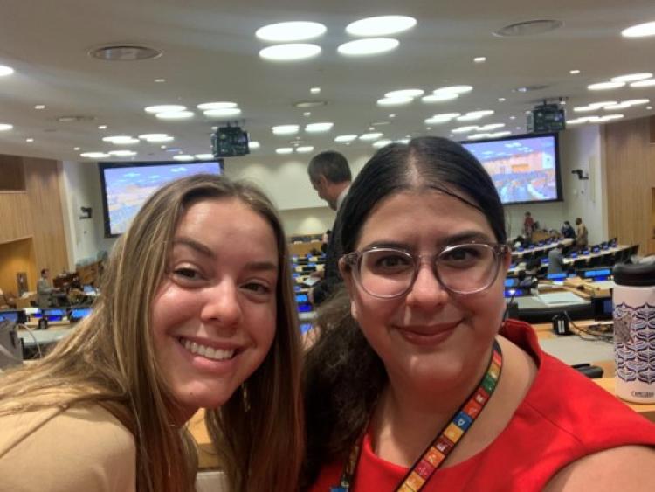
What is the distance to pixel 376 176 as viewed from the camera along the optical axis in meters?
1.23

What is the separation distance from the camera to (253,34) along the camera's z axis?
4707 millimetres

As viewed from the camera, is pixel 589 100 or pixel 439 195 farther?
pixel 589 100

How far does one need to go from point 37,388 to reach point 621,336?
1.34 meters

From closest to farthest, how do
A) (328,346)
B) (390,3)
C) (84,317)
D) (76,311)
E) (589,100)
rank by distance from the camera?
(84,317)
(328,346)
(390,3)
(76,311)
(589,100)

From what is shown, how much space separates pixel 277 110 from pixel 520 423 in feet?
28.9

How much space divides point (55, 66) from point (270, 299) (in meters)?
5.09

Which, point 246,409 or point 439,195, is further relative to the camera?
point 246,409

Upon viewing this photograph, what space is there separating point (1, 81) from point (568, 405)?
654 centimetres

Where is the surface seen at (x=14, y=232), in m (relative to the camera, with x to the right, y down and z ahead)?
(-7.69, -0.32, 14.80)

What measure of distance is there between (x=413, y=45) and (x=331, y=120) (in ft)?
20.1

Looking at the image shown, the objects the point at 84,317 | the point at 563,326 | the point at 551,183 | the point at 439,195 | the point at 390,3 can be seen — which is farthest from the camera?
the point at 551,183

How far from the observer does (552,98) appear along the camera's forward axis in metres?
10.8

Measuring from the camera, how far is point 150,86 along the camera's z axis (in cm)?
668

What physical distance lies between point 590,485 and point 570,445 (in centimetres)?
7

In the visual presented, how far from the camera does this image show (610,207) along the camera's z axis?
60.2 feet

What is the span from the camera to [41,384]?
3.53 ft

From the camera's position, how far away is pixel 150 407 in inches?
45.7

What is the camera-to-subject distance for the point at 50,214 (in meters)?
17.0

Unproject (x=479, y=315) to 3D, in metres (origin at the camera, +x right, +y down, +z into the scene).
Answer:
(0.28, 0.13, 1.11)

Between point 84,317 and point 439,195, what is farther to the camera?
point 84,317

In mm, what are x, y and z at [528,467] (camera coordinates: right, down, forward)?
(338, 371, 1013)

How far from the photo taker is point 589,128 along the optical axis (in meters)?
19.2
